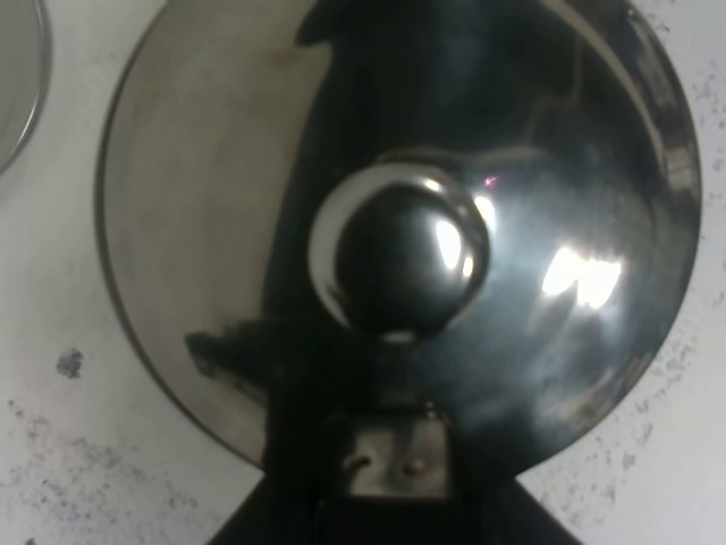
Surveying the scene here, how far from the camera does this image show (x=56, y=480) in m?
0.217

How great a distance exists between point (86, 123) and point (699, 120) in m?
0.176

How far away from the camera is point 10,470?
0.220 metres

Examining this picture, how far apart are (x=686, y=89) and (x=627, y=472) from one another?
10.1cm

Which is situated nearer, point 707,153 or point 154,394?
point 707,153

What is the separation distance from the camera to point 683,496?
18.0 centimetres

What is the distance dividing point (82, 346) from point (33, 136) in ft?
0.222

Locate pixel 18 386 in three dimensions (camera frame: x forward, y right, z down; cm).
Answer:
(22.0, -11.1, 3.4)

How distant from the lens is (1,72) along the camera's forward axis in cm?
21.5

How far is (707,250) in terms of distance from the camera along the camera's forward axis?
178mm

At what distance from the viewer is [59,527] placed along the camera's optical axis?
0.710 feet

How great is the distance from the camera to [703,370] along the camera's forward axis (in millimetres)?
179

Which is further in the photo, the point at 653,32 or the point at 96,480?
the point at 96,480

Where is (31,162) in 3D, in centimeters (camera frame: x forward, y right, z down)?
(21.8, -10.6, -3.6)

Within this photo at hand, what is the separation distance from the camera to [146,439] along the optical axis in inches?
8.28

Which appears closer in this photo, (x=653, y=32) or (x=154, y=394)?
(x=653, y=32)

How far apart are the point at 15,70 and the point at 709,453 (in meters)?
0.228

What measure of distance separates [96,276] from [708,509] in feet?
0.607

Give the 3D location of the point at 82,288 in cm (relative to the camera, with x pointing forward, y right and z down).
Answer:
(21.5, -8.9, 0.4)

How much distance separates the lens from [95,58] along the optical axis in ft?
0.702

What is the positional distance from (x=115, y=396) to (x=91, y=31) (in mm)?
113
